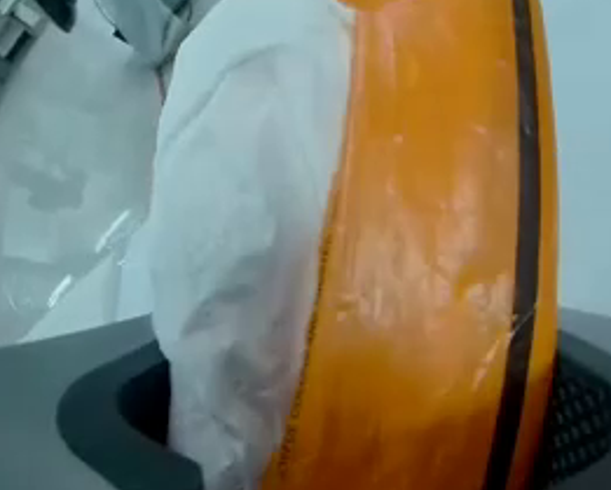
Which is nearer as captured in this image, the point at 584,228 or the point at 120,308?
the point at 584,228

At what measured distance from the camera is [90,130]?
57.96 inches

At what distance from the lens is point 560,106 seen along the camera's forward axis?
0.19 m

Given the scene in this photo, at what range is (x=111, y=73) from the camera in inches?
58.90

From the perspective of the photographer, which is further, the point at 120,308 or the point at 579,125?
the point at 120,308

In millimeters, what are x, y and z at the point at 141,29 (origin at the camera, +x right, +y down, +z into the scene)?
(-656, -758, 1133)

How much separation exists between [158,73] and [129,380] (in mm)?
1456

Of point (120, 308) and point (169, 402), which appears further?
point (120, 308)

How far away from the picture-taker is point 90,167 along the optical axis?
1.39 m

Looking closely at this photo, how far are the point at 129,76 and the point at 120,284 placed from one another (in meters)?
1.37

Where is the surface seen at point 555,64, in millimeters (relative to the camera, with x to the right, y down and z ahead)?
(177, -118, 187)

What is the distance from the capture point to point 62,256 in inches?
54.84

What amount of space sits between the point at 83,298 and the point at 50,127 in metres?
1.94

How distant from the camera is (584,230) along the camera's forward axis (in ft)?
0.58

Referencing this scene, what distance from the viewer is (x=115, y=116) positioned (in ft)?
4.46

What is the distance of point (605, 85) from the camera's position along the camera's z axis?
0.17 meters

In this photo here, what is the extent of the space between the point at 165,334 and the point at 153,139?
4.077ft
